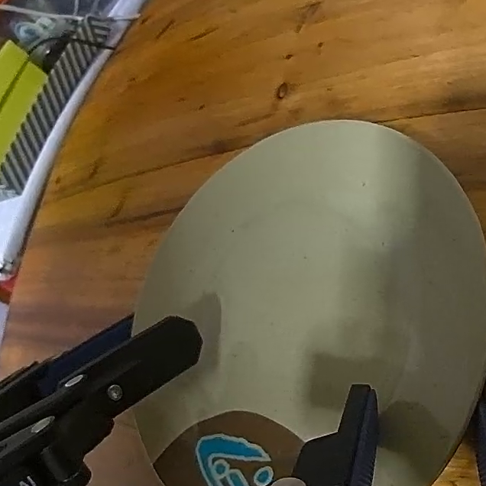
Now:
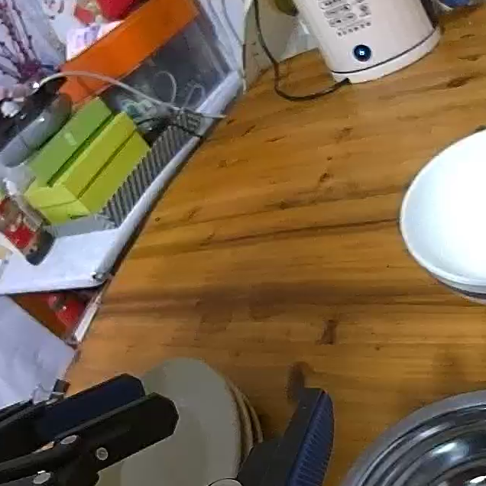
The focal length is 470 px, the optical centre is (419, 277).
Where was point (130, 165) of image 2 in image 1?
[24, 108]
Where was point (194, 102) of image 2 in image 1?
[104, 5]
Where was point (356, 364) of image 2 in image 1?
out of view
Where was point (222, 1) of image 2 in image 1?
out of view
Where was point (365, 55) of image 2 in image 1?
out of view
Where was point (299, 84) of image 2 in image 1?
out of view
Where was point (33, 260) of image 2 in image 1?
out of view
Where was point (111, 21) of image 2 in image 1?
out of view
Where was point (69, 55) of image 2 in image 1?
out of view
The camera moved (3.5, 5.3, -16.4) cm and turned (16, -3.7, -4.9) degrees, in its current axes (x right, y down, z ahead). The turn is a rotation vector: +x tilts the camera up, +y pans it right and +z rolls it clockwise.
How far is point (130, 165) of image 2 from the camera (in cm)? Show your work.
Match in image 1: (24, 108)
Lens distortion: too large to triangulate
Depth ≈ 59.1 cm
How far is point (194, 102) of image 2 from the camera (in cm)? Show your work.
Match in image 1: (104, 5)
Lens distortion: too large to triangulate
Depth ≈ 71.7 cm
